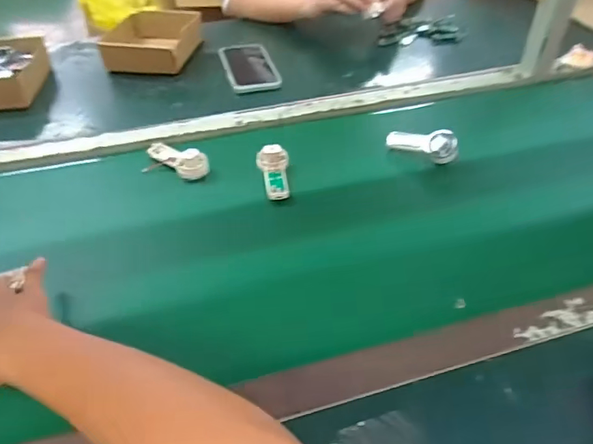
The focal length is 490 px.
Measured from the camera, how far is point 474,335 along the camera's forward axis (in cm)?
45.8

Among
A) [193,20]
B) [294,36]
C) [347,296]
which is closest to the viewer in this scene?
[347,296]

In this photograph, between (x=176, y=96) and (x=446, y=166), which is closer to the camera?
(x=446, y=166)

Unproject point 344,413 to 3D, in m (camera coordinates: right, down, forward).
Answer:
(0.039, 0.155, 0.398)

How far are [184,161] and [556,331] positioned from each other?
1.501ft

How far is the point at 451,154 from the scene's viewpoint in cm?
64.3

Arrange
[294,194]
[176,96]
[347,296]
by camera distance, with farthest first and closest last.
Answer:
[176,96] > [294,194] > [347,296]

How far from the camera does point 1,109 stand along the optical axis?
2.494ft

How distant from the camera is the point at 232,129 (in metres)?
0.711

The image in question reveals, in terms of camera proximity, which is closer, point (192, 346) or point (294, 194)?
point (192, 346)

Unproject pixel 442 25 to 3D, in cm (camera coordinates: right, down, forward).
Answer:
(27.4, -37.0, 92.7)

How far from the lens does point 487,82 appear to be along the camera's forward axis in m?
0.814

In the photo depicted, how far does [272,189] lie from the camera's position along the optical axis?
1.952 ft

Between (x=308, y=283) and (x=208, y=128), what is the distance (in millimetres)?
292

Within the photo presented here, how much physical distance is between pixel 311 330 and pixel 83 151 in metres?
0.392

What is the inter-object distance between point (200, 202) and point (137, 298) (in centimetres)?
14.7

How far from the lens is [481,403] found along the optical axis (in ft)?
1.294

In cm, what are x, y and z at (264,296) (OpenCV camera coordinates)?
(-3.6, 8.5, 55.9)

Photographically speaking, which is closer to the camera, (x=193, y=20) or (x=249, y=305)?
(x=249, y=305)

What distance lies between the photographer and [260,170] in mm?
634

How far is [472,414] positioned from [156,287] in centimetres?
33.8

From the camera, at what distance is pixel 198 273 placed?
55.8 cm

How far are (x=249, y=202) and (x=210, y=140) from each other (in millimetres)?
130
